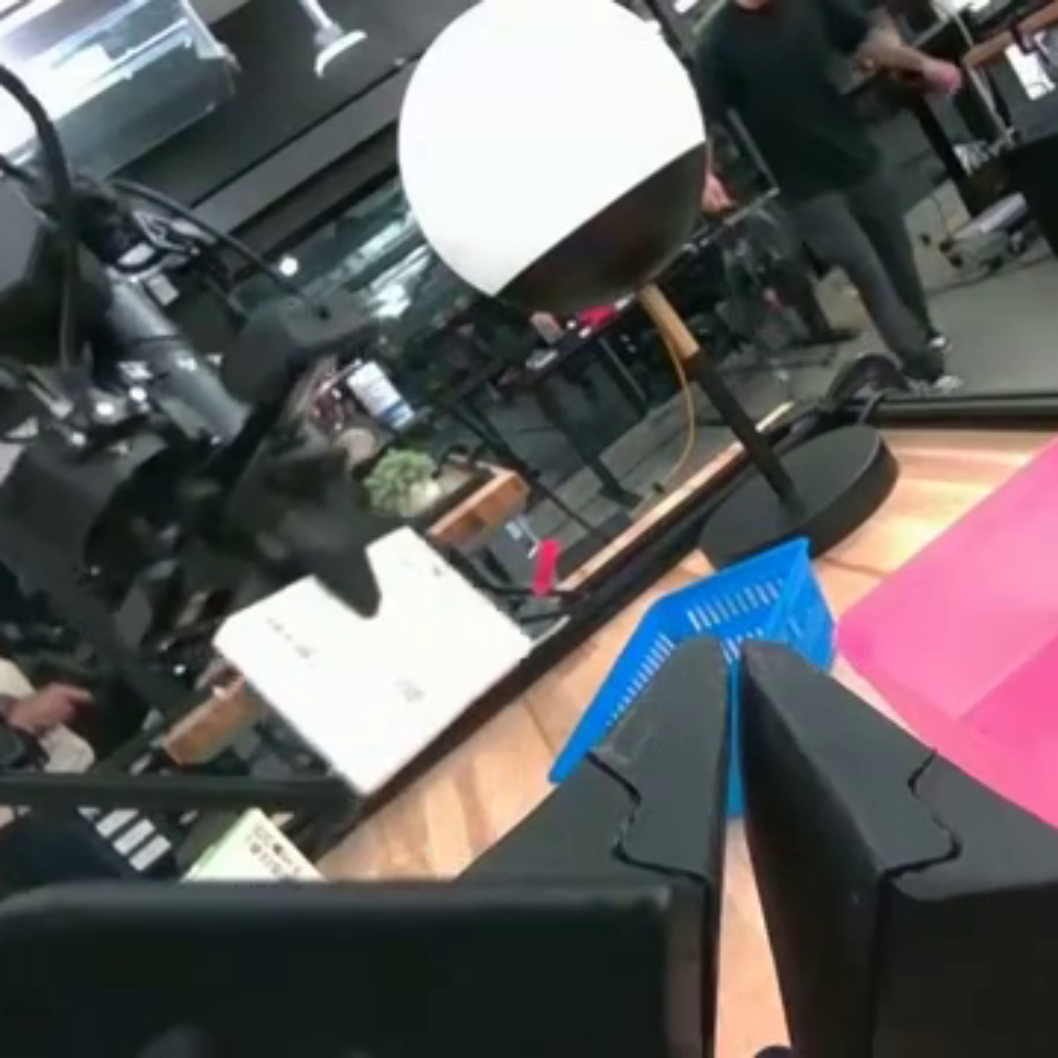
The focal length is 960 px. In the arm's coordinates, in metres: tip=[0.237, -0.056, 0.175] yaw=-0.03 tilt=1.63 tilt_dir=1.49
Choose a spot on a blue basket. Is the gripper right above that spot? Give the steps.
Blue basket: at (742, 598)
Going straight down, the gripper lands: below the image
Gap right in the image ~ -0.055 m
Gap up in the image ~ 0.405 m
Image right, in the arm's axes = (cos(yaw), sin(yaw)) = (cos(-0.03), sin(-0.03)) = (1.000, -0.030)
Image up, in the arm's axes = (-sin(yaw), cos(yaw)) = (0.030, 1.000)
Move = gap right * image right + gap up * image up = -0.055 * (1.000, -0.030) + 0.405 * (0.030, 1.000) = (-0.043, 0.407) m
Target = tip + move = (0.237, -0.056) + (-0.043, 0.407) = (0.194, 0.351) m
Length of the move = sqrt((-0.043)**2 + 0.407**2) = 0.409 m
Lined up (within 0.02 m)? 0.409 >= 0.02, so no
